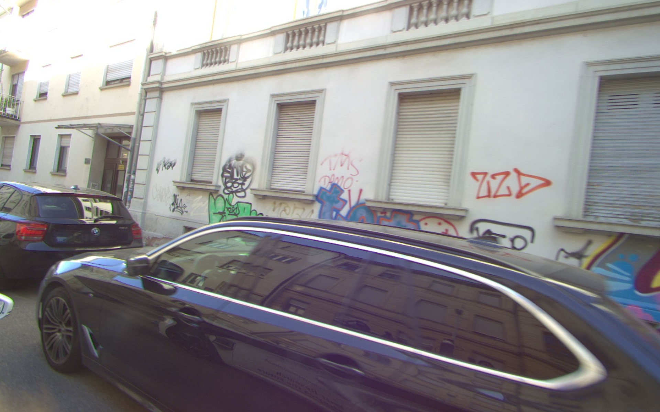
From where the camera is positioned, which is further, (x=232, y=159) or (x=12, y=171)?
(x=12, y=171)

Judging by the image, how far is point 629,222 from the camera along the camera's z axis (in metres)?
4.26

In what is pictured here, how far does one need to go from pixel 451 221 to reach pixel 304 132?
3481 mm

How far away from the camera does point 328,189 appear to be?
6.50 m

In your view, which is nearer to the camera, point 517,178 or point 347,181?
point 517,178

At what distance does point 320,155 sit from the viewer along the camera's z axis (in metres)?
6.62

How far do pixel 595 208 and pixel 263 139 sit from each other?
5979 millimetres

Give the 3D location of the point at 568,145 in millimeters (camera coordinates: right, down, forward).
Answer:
(3176, -903, 4557)

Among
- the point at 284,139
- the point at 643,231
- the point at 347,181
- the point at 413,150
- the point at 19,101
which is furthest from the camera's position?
the point at 19,101

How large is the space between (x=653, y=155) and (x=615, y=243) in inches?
45.3

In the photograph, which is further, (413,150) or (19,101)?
(19,101)

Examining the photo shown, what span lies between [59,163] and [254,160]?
34.2ft

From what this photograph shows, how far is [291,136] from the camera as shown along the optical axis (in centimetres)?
721

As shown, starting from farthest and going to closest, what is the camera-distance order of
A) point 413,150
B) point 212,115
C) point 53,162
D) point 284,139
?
point 53,162, point 212,115, point 284,139, point 413,150

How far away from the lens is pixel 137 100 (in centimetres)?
1000

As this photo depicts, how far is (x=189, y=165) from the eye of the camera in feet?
28.9

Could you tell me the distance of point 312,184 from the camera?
21.8 feet

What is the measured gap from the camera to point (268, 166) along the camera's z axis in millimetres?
7308

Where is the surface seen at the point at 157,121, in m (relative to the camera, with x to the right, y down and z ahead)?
(-4.93, -2.54, 9.59)

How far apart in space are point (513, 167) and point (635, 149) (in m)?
1.38

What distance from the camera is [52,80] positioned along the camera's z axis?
1374 centimetres

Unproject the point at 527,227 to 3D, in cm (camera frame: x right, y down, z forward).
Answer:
(270, 16, 467)

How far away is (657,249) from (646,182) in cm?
81
